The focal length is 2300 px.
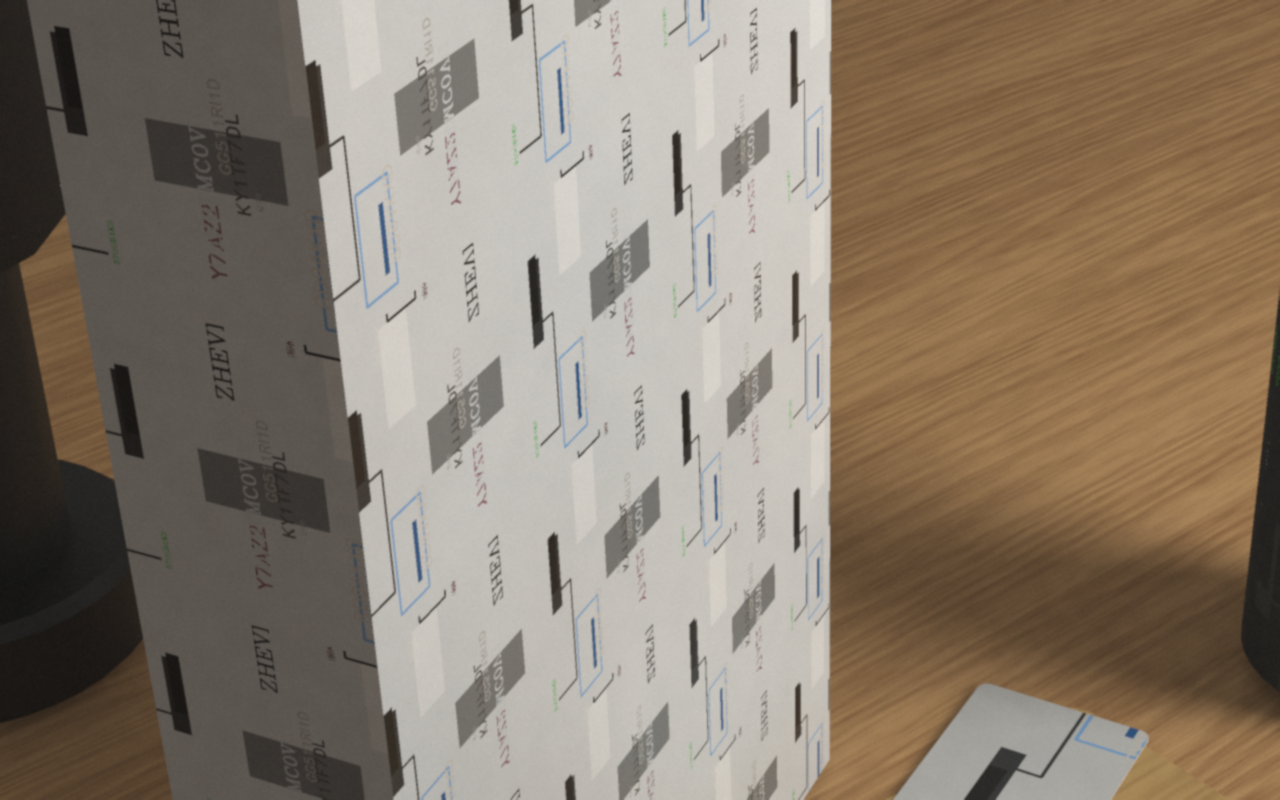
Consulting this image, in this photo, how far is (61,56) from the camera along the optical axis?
38.0 centimetres

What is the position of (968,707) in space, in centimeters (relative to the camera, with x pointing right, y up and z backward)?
(9.9, -9.3, -69.1)

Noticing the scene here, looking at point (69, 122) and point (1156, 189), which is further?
point (1156, 189)

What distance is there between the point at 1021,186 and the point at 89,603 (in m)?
0.480

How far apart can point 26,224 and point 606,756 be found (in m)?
0.253

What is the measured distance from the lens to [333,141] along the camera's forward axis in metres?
0.369

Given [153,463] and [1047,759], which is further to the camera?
[1047,759]

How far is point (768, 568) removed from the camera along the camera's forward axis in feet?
1.948

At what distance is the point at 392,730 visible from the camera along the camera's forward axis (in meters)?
0.426

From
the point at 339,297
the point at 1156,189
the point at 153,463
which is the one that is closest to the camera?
the point at 339,297

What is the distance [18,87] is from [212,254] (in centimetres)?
28.2

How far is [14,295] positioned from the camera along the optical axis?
0.684 meters

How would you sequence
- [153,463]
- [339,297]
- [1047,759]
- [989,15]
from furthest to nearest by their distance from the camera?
[989,15]
[1047,759]
[153,463]
[339,297]

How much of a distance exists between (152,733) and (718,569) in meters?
0.225

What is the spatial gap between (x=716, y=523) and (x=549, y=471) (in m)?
0.098

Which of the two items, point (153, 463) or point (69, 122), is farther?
point (153, 463)

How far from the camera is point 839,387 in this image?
0.864 m

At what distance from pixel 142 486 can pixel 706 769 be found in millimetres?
208

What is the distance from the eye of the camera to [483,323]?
0.427 meters

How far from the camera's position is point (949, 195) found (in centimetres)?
100.5

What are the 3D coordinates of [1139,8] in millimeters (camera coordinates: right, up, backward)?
(259, 203, -1191)

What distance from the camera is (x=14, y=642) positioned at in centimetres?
69.1

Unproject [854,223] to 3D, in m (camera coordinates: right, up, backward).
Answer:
(0.092, 0.076, -0.985)
